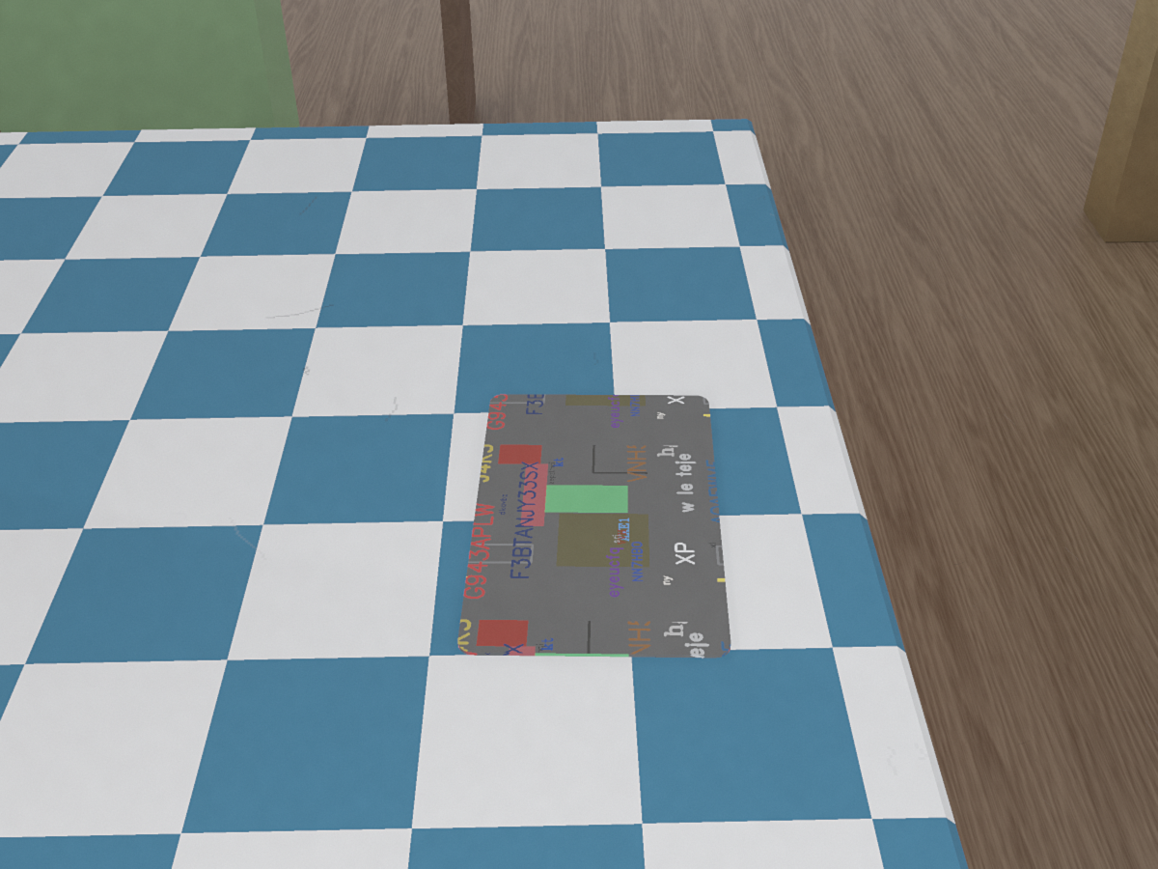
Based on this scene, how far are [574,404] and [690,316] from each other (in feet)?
0.169

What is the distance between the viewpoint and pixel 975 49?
116.36 inches

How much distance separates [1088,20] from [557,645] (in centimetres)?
326.2

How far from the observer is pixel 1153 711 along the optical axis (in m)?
1.426

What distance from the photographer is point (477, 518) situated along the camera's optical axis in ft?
0.929

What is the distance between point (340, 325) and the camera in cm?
34.7

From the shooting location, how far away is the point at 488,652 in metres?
0.252

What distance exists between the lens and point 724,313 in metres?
0.350

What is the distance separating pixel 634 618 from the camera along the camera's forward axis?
0.259 meters

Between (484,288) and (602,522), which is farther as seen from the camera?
(484,288)

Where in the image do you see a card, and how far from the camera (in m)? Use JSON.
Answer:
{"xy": [596, 530], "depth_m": 0.280}

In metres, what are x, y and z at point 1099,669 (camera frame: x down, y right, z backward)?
(0.270, 0.598, -1.475)

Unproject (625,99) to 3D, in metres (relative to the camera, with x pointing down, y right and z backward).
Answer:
(-0.718, 0.100, -2.757)

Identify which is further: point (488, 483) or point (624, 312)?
point (624, 312)

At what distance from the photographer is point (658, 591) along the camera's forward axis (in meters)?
0.265

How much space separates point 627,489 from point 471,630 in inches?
2.13

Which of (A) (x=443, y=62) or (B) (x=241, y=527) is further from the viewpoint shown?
(A) (x=443, y=62)

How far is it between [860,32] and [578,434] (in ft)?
9.778
